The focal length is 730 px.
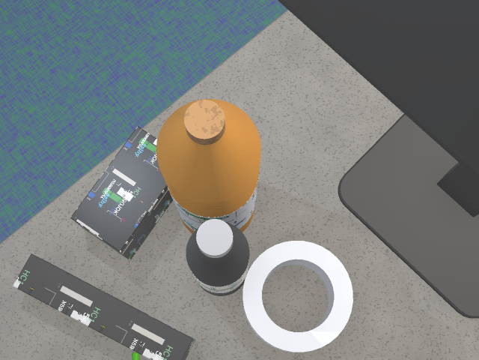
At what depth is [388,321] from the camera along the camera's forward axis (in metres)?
0.806

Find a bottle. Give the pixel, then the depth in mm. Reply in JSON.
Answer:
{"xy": [210, 163], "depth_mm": 567}

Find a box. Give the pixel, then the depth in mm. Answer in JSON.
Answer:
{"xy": [126, 197], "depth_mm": 762}

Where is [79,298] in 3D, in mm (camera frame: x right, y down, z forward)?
(-167, 123, 763)

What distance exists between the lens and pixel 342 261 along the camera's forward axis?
82.2cm

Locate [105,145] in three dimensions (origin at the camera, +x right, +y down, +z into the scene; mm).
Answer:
(-283, -72, 1547)

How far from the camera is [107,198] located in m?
0.762

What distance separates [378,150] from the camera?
841 mm

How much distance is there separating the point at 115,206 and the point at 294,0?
0.913 ft

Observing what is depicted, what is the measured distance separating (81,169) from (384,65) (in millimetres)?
976

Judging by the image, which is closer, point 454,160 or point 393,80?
point 393,80

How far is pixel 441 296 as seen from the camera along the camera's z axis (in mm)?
807

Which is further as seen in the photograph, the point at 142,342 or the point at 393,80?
the point at 142,342

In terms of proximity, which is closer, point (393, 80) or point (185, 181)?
point (185, 181)

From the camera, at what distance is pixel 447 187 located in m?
0.813

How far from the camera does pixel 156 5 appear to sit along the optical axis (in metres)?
1.622

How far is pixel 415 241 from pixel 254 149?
0.301m

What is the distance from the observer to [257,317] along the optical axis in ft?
2.493

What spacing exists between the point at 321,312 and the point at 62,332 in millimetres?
287
